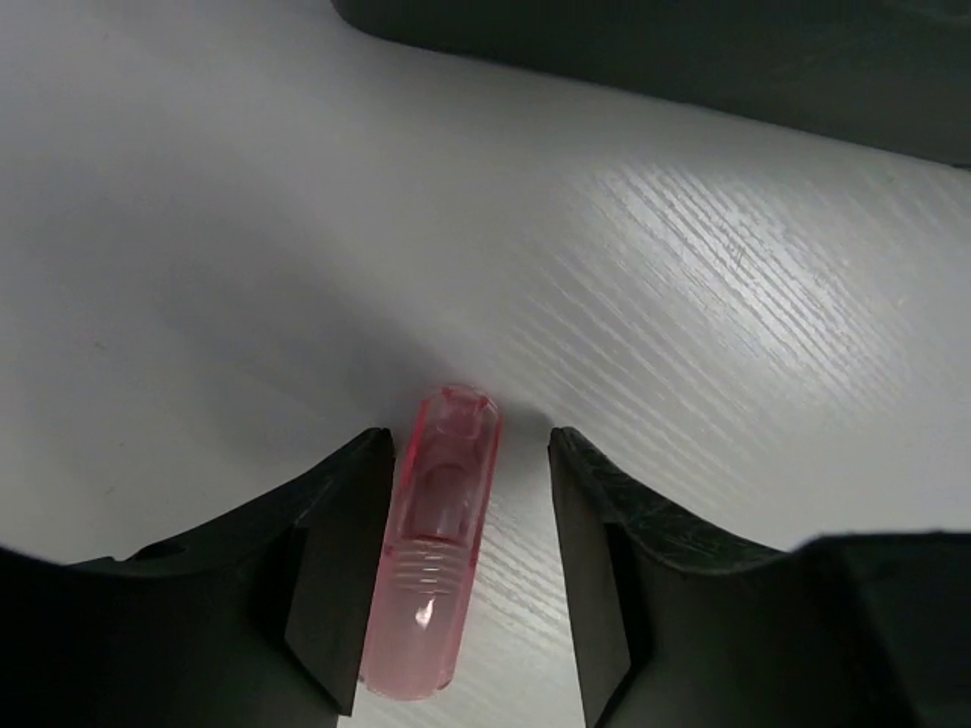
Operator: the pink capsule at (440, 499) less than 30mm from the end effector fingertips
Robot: yep
